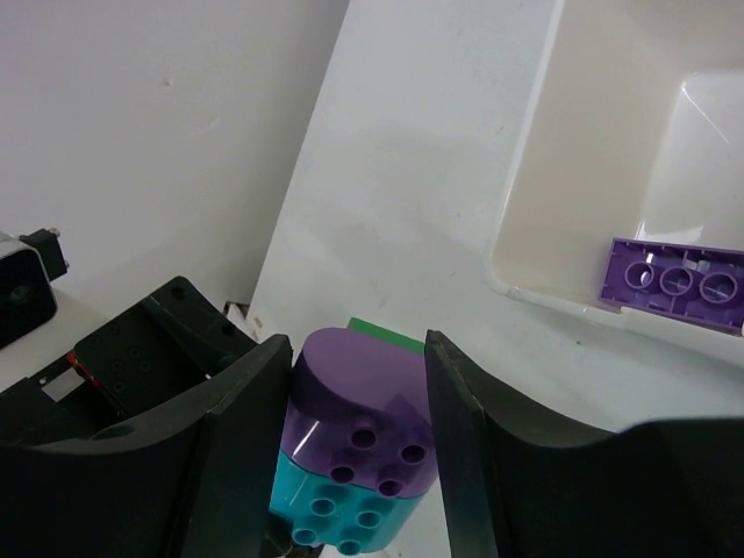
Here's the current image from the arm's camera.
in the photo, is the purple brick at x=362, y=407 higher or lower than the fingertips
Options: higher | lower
lower
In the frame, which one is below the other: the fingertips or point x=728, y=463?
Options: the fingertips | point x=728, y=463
point x=728, y=463
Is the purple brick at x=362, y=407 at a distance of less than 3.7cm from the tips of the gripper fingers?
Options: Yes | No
Yes
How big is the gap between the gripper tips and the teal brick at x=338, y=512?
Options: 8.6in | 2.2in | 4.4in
2.2in
